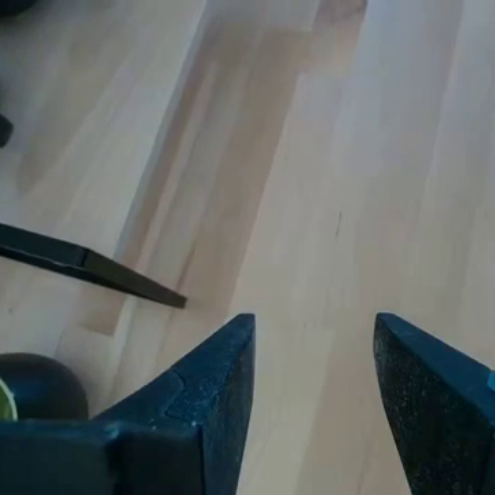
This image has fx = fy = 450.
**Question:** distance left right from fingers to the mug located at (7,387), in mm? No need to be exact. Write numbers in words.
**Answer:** left by one hundred eighty-three millimetres

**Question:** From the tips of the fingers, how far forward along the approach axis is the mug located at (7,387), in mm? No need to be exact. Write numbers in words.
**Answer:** one hundred forty-three millimetres

